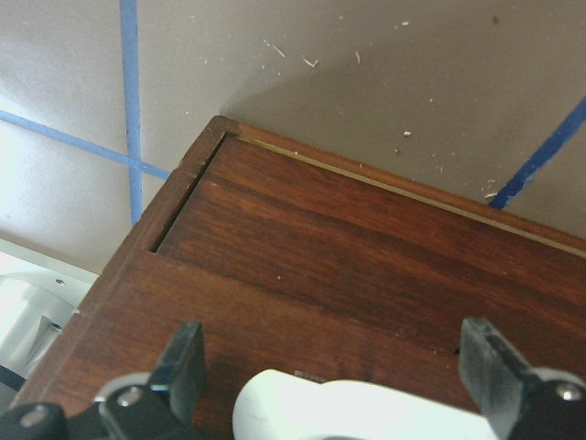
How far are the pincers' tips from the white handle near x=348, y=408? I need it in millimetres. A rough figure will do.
About 39 mm.
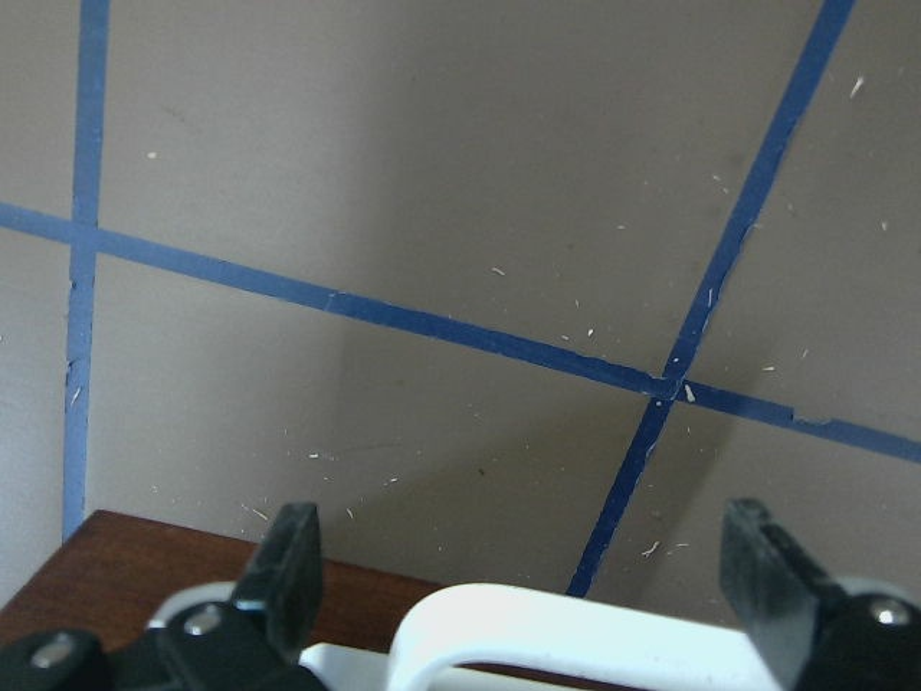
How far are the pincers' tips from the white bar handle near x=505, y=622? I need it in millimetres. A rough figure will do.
About 40 mm.
